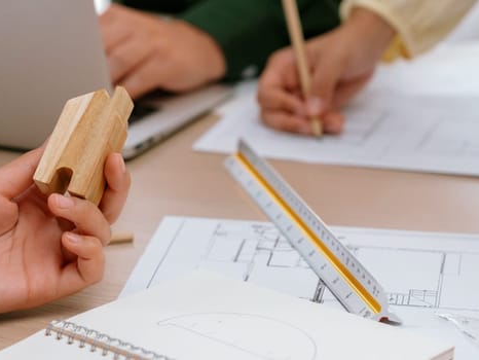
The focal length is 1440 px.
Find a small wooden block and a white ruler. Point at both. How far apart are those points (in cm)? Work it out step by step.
Small wooden block: at (84, 144), depth ≈ 88.1 cm
White ruler: at (310, 236), depth ≈ 96.3 cm
Difference across the image ≈ 16.0 cm
Depth difference = 96.3 - 88.1 = 8.2 cm
Total distance = √(difference across the image² + depth difference²) = √(16.0² + 8.2²) = 18.0 cm
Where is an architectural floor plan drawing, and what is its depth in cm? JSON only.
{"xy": [419, 137], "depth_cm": 119.9}
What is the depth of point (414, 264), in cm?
94.0
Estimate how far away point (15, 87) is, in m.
1.145
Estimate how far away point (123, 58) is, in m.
1.286
